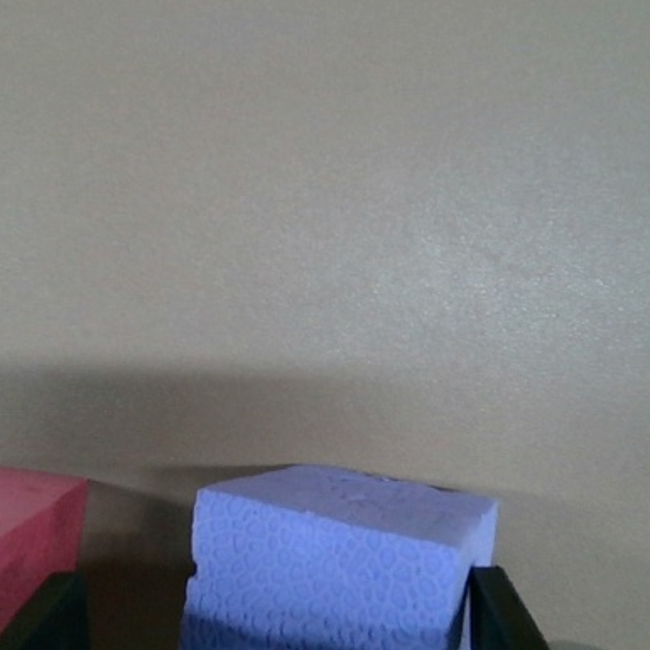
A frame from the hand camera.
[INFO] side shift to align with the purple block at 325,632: Right: 1.1cm.
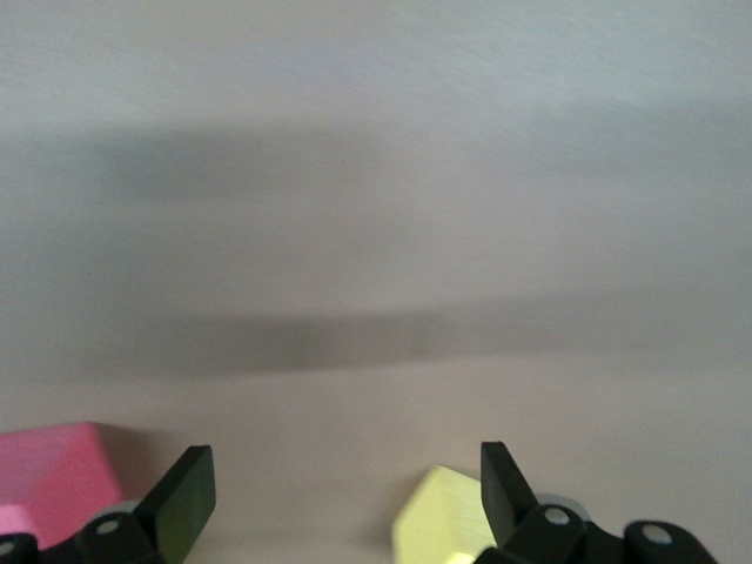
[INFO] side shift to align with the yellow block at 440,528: Right: 4.5cm.
